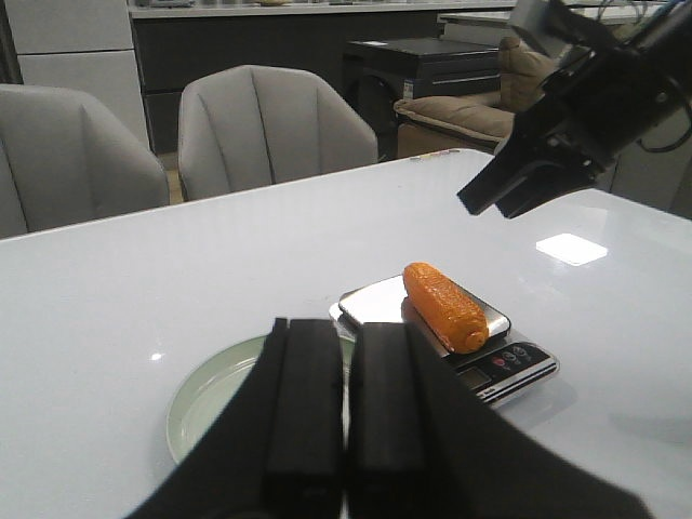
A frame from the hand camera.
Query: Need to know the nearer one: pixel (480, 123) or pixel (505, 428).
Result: pixel (505, 428)
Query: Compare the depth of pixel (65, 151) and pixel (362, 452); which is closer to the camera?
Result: pixel (362, 452)
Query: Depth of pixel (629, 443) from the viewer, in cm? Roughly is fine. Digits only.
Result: 44
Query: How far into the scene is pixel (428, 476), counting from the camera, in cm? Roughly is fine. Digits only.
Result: 8
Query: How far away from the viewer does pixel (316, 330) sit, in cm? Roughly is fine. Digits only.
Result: 11
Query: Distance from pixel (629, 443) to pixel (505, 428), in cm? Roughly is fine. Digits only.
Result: 44
